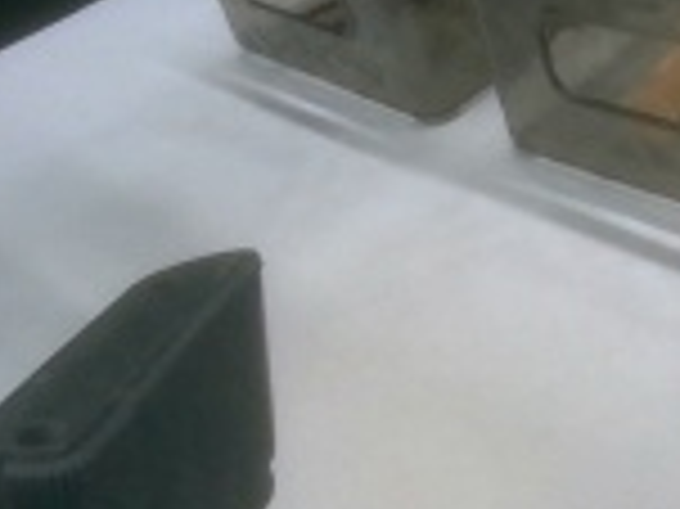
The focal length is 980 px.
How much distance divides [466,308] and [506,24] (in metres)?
0.090

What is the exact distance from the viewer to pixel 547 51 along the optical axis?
0.295m

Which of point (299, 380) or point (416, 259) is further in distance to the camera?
point (416, 259)

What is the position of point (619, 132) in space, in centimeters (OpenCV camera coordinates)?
(8.6, -3.7, 29.0)

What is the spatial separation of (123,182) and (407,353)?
17.8cm

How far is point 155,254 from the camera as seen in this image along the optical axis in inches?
14.50

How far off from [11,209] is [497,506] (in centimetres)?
27.1

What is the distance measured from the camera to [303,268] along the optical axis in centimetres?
33.2

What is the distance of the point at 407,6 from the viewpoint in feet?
1.134

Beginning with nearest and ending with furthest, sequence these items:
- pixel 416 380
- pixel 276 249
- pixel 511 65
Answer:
pixel 416 380 → pixel 511 65 → pixel 276 249

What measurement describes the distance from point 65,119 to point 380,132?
16.9 cm

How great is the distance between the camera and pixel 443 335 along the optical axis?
0.284 m

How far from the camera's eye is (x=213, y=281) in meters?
0.090

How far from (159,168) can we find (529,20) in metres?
0.181

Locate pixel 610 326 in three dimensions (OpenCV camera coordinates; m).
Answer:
(0.075, 0.020, 0.263)

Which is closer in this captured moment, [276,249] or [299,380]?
[299,380]

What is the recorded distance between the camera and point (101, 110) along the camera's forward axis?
0.474 metres

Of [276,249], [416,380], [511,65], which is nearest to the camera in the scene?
[416,380]

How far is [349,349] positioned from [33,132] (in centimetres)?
24.5

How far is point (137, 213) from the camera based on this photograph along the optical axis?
395 millimetres

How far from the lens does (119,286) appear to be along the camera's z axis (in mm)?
359

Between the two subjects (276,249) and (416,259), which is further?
(276,249)

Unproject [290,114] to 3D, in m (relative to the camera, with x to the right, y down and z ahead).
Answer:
(-0.018, -0.058, 0.419)
